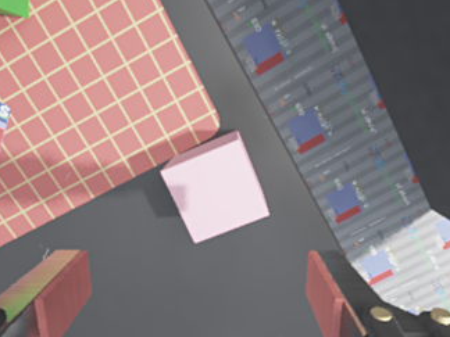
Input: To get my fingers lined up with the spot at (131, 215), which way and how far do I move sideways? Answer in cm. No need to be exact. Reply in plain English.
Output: With respect to the gripper tips, the lateral displacement of the spot at (131, 215) is 7 centimeters to the left.
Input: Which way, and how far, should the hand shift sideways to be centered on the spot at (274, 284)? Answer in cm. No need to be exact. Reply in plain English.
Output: The horizontal offset in the image from the tool tip to the spot at (274, 284) is 5 centimeters to the right.
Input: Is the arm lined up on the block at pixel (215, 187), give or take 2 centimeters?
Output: Yep
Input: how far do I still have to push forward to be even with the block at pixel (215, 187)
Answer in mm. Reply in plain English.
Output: Counting only the direction the gripper points, the block at pixel (215, 187) is ahead of the jaw tips by 101 millimeters.
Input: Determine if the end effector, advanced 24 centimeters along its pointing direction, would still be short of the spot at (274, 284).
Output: Nope
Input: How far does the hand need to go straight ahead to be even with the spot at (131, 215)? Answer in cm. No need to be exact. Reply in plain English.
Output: The gripper's remaining advance to be level with the spot at (131, 215) is 16 centimeters.
